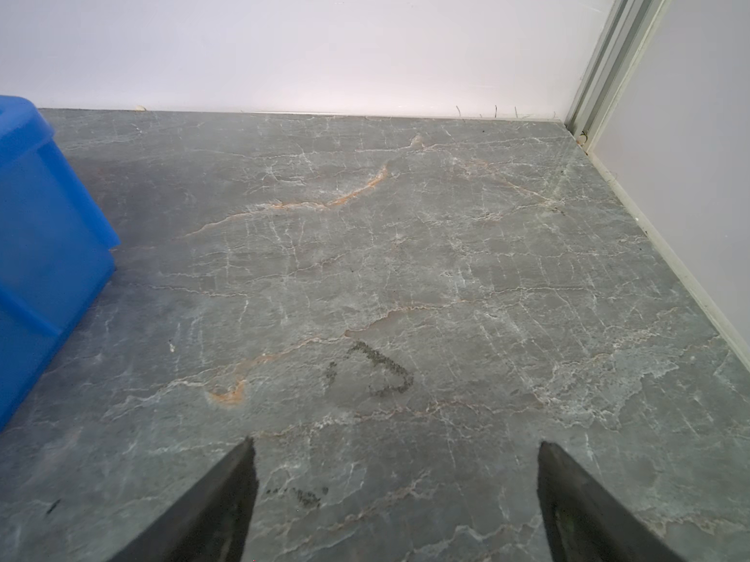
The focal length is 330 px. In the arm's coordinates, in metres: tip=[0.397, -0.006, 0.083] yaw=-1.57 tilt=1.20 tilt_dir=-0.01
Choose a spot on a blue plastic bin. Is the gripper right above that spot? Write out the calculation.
Blue plastic bin: pixel (21, 237)
Where the gripper would land: (388, 508)
Gap right in the image ≈ -0.180 m
Gap up in the image ≈ 0.096 m
Image right, in the arm's axes = (cos(yaw), sin(yaw)) = (cos(-1.57), sin(-1.57)) = (0.001, -1.000)
Image up, in the arm's axes = (-sin(yaw), cos(yaw)) = (1.000, 0.001)
Move = gap right × image right + gap up × image up = -0.180 × (0.001, -1.000) + 0.096 × (1.000, 0.001) = (0.096, 0.180) m
New position = tip + move = (0.397, -0.006) + (0.096, 0.180) = (0.493, 0.174) m
Distance to move = √(0.096² + 0.180²) = 0.204 m
Lined up (within 0.02 m)? 0.204 ≥ 0.02, so no
